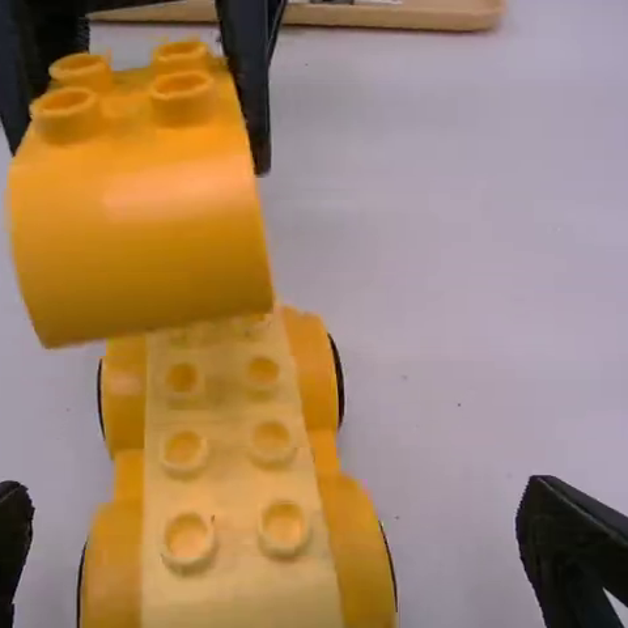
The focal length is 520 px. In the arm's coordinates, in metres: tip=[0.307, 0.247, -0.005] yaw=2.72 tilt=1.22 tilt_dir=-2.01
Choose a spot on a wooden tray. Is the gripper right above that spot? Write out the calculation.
Wooden tray: at (446, 18)
Where the gripper would land: (278, 508)
Error right in the picture ≈ 0.124 m
Error up in the picture ≈ 0.367 m
Picture right, in the arm's axes = (cos(yaw), sin(yaw)) = (cos(2.72), sin(2.72)) = (-0.912, 0.409)
Picture up, in the arm's axes = (-sin(yaw), cos(yaw)) = (-0.409, -0.912)
Move = error right * picture right + error up * picture up = 0.124 * (-0.912, 0.409) + 0.367 * (-0.409, -0.912) = (-0.263, -0.284) m
Goal = tip + move = (0.307, 0.247) + (-0.263, -0.284) = (0.044, -0.037) m
Distance to move = sqrt((-0.263)^2 + (-0.284)^2) = 0.387 m
Lined up (within 0.02 m)? 0.387 >= 0.02, so no
